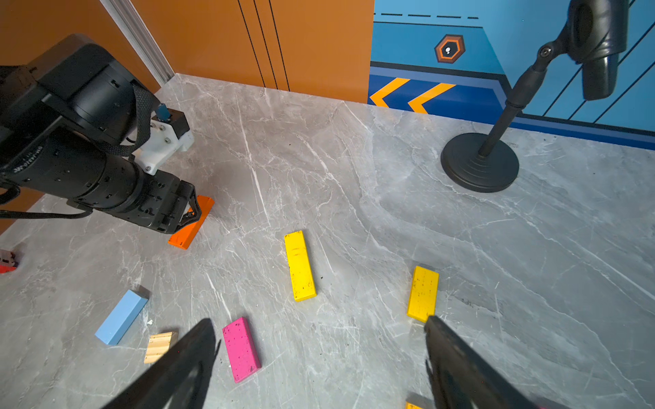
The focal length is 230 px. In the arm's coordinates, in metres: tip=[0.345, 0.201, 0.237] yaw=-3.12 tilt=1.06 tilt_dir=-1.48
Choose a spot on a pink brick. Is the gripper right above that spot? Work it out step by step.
Pink brick: at (242, 349)
Going straight down, the gripper lands at: (343, 353)
Offset right in the image: about -0.123 m
Offset up in the image: about 0.003 m
Image right, in the arm's axes = (cos(yaw), sin(yaw)) = (cos(-3.12), sin(-3.12)) = (-1.000, -0.022)
Image up, in the arm's axes = (-sin(yaw), cos(yaw)) = (0.022, -1.000)
Move = offset right * image right + offset up * image up = -0.123 * (-1.000, -0.022) + 0.003 * (0.022, -1.000) = (0.123, 0.000) m
Target = tip + move = (0.345, 0.201) + (0.123, 0.000) = (0.468, 0.201) m
Length of the move = sqrt(0.123^2 + 0.000^2) = 0.123 m
Lined up (within 0.02 m)? 0.123 >= 0.02, so no
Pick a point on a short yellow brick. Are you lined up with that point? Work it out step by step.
Short yellow brick: at (423, 293)
Going straight down, the gripper lands at: (343, 353)
Offset right in the image: about 0.104 m
Offset up in the image: about 0.060 m
Image right, in the arm's axes = (cos(yaw), sin(yaw)) = (cos(-3.12), sin(-3.12)) = (-1.000, -0.022)
Image up, in the arm's axes = (-sin(yaw), cos(yaw)) = (0.022, -1.000)
Move = offset right * image right + offset up * image up = 0.104 * (-1.000, -0.022) + 0.060 * (0.022, -1.000) = (-0.103, -0.062) m
Target = tip + move = (0.345, 0.201) + (-0.103, -0.062) = (0.242, 0.139) m
Length of the move = sqrt((-0.103)^2 + (-0.062)^2) = 0.120 m
Lined up (within 0.02 m)? 0.120 >= 0.02, so no
